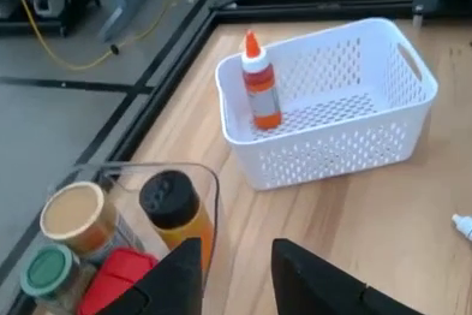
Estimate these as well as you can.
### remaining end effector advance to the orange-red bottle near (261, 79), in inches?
13.4 in

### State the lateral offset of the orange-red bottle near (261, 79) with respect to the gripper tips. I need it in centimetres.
Right: 5.1 cm

